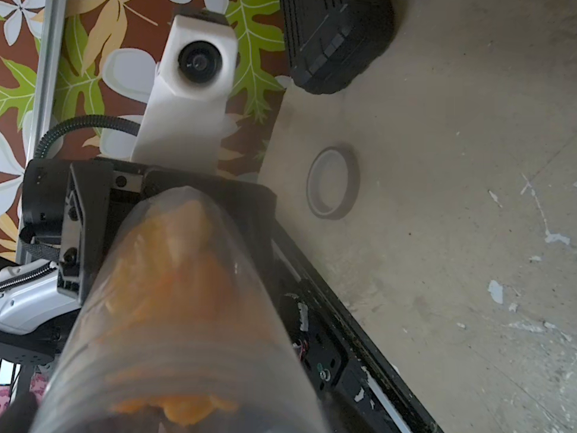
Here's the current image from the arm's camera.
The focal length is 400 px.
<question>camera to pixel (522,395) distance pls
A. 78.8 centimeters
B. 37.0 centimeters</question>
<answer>B</answer>
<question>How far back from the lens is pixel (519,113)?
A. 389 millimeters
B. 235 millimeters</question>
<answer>A</answer>
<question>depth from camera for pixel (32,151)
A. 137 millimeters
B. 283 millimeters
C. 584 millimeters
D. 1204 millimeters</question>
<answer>C</answer>
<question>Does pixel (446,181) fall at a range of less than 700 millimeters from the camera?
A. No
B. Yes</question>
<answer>B</answer>
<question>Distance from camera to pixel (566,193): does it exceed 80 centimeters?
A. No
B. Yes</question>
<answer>A</answer>
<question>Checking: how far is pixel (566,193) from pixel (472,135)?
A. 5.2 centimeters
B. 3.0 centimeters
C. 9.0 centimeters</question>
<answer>C</answer>
